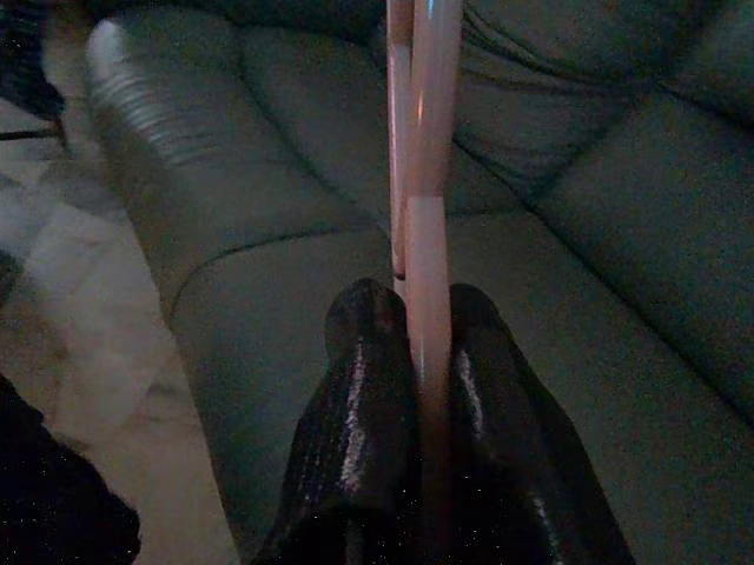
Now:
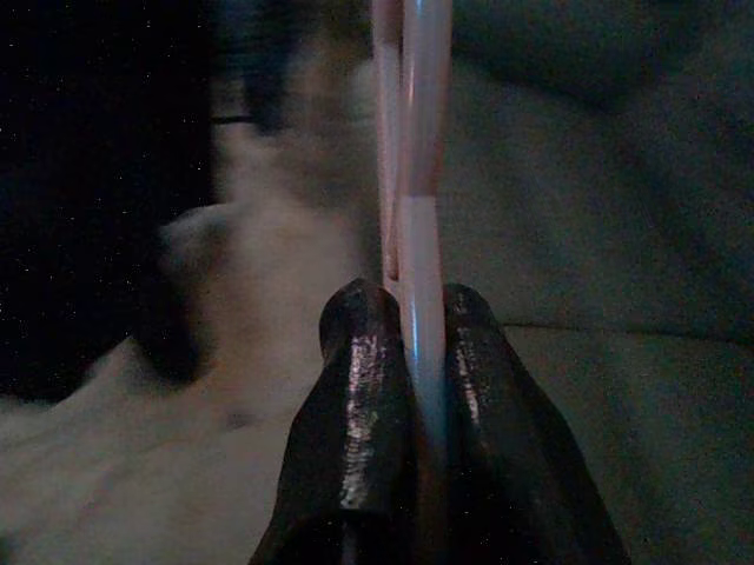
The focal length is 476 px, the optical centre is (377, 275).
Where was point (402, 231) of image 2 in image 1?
moved
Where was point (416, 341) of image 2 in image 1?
moved
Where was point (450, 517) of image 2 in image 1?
on the gripper
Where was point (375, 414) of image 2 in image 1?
on the gripper
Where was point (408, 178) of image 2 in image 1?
moved
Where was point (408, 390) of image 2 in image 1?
on the gripper
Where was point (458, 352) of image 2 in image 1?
on the gripper
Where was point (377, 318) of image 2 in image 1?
on the gripper
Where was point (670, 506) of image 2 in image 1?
hidden
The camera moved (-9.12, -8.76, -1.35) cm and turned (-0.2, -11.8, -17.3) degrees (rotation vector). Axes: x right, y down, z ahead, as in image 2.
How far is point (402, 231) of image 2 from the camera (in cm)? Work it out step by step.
Match in image 1: it moved, so can't triangulate
Depth: about 7.8 cm
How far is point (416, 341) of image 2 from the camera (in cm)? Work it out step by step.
Match in image 1: it moved, so can't triangulate
Depth: about 7.0 cm
